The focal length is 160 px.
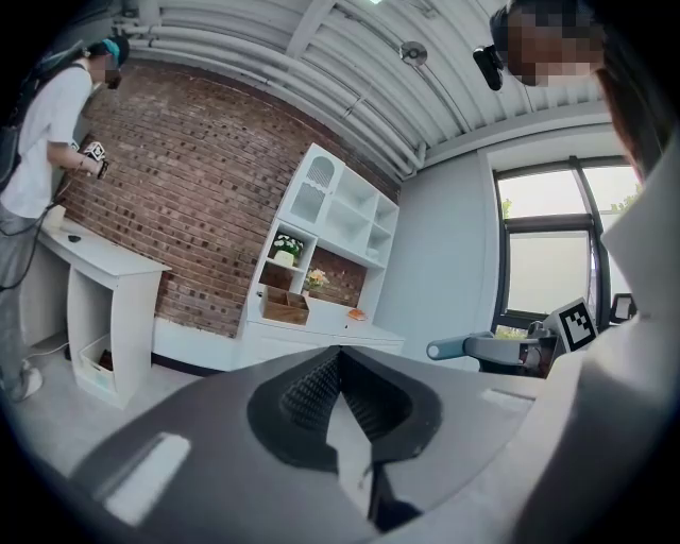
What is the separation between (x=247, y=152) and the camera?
102.6 cm

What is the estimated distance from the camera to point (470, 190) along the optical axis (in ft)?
4.143

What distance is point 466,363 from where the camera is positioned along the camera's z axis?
0.898 meters

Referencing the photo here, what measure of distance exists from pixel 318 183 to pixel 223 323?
1245 millimetres

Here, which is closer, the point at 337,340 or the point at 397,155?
the point at 337,340

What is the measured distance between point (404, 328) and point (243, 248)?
1.564 m

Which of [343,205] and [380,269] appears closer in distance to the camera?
[343,205]

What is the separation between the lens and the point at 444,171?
1.552 metres

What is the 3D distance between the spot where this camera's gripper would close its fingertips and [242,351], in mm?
628

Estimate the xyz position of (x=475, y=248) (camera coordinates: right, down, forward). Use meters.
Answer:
(1.166, -0.174, 1.129)

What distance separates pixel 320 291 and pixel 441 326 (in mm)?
1104

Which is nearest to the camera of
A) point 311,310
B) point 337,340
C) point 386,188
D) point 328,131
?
point 337,340

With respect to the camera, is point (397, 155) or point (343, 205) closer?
point (343, 205)

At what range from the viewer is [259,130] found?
1051mm

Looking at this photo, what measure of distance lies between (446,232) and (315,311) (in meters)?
1.424

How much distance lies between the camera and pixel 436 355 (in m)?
0.197

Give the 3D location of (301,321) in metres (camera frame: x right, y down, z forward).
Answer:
(-0.169, 0.234, 0.674)

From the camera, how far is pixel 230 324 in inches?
40.90

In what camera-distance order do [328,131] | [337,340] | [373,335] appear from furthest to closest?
[328,131], [373,335], [337,340]

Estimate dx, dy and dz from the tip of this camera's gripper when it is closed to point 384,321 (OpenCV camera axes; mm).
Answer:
(468, 516, 1522)

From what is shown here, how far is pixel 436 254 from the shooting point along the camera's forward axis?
1414mm

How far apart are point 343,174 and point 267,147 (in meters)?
0.711

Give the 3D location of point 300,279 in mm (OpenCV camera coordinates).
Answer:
(-265, 78, 1056)

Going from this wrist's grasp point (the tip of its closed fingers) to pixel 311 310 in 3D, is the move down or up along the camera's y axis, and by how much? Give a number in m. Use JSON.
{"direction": "down", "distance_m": 0.250}

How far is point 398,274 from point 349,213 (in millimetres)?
874

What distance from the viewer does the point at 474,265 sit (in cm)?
110.5

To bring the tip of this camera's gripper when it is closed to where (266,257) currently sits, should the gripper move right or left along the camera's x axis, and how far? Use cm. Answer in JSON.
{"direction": "left", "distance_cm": 44.3}
